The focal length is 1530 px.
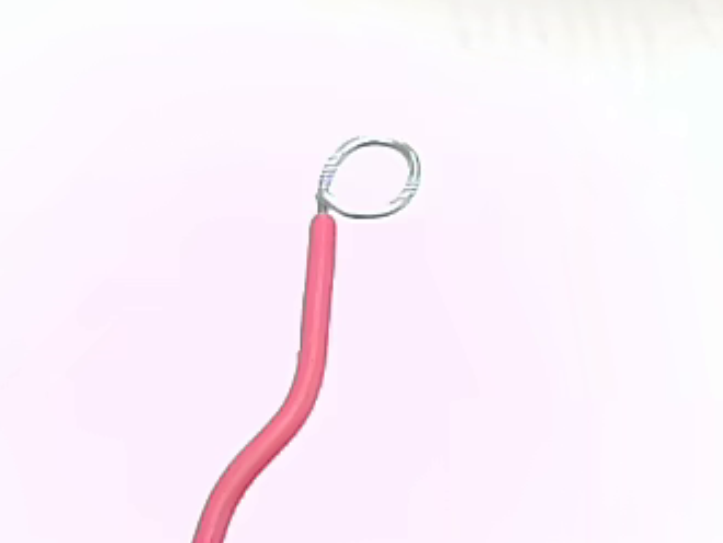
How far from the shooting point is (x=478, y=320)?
0.844 feet

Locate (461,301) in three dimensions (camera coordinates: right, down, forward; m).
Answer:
(0.017, 0.005, 0.259)

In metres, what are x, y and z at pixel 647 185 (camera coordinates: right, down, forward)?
(0.052, -0.016, 0.270)

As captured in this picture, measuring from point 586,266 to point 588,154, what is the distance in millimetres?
23

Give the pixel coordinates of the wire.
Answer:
(270, 430)

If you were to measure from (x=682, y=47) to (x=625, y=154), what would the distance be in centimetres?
2.9

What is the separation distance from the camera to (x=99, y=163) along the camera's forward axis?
0.269 meters

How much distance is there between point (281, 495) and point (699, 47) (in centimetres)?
12.1

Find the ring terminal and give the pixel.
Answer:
(371, 176)

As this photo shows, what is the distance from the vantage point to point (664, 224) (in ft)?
0.875

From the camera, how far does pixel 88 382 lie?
0.249 metres

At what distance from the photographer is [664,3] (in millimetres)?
290

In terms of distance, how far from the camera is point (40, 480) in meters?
0.241

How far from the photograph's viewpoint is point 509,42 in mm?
284

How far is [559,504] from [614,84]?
84 mm

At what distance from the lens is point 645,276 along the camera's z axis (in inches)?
10.32
